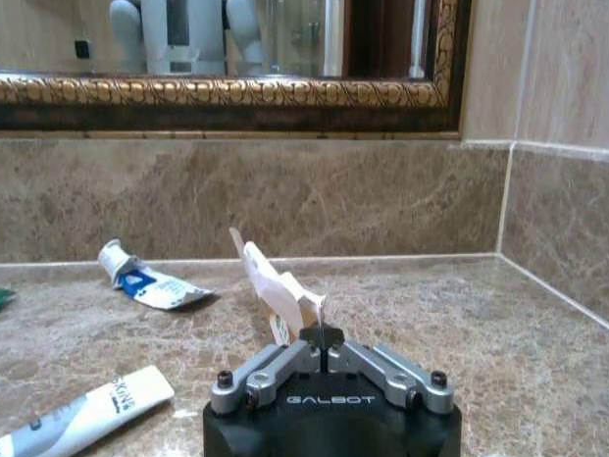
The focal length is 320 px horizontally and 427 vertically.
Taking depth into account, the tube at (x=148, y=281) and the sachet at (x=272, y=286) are 17 cm apart.
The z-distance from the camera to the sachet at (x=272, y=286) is 28 cm.
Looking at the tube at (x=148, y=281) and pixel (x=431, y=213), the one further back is pixel (x=431, y=213).
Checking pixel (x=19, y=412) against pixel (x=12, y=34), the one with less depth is pixel (x=19, y=412).
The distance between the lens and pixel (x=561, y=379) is 25 cm.
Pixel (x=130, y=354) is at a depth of 27 cm.
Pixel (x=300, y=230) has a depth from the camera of 43 cm.
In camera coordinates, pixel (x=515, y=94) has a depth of 44 cm.
